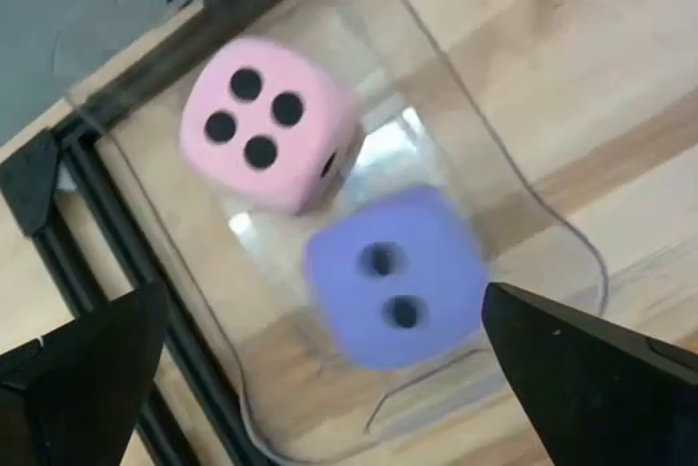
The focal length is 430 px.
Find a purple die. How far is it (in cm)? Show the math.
Pixel: (395, 279)
Endpoints: (324, 325), (475, 240)
Apparent size = √((475 - 324)² + (325 - 240)²) = 173 px
True size ≈ 8.5 cm
Distance from the camera = focal length · true size / apparent size = 430 · 8.5 / 173 = 21.1 cm
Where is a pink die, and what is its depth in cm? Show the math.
Pixel: (268, 107)
Endpoints: (234, 190), (307, 60)
Apparent size = √((307 - 234)² + (190 - 60)²) = 149 px
True size ≈ 7.4 cm
Distance from the camera = focal length · true size / apparent size = 430 · 7.4 / 149 = 21.4 cm
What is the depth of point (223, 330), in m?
0.317
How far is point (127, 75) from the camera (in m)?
0.311
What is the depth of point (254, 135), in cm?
21.7
